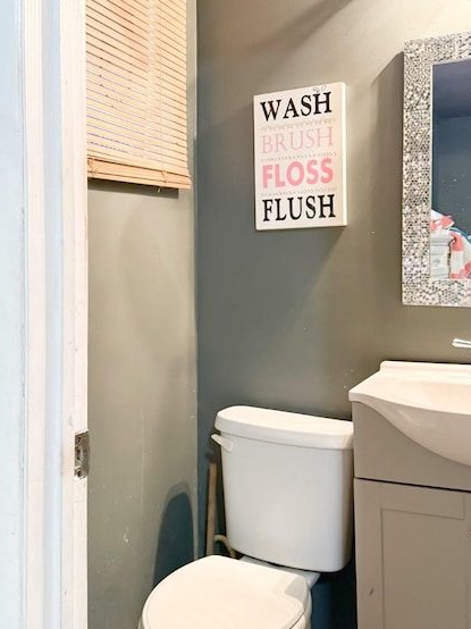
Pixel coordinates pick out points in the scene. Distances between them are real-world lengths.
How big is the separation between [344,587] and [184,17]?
71.4 inches

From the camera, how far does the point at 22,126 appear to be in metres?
0.78

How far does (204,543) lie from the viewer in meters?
2.29

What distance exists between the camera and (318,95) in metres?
2.01

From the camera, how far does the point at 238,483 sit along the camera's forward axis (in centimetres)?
195

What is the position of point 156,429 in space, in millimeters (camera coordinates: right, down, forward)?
(-238, 341, 2035)

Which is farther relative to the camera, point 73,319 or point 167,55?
point 167,55

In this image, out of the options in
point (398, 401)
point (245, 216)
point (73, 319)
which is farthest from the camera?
point (245, 216)

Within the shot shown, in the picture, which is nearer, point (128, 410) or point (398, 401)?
point (398, 401)

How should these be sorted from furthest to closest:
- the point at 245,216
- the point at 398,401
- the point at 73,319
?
the point at 245,216, the point at 398,401, the point at 73,319

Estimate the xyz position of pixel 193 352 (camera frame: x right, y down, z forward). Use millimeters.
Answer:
(-140, 124, 2248)

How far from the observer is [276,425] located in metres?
1.91

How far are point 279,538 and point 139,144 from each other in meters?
1.15

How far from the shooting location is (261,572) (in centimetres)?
182

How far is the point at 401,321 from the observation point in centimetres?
197

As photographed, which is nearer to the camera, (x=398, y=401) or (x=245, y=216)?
(x=398, y=401)

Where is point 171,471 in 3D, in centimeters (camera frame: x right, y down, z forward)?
(-20, 49, 214)

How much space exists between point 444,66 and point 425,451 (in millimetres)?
1036

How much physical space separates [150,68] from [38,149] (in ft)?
4.04

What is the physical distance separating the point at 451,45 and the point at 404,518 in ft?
4.08

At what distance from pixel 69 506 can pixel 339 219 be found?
4.48ft

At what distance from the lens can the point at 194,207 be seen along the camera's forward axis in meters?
2.22

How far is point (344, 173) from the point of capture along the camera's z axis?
6.56 feet
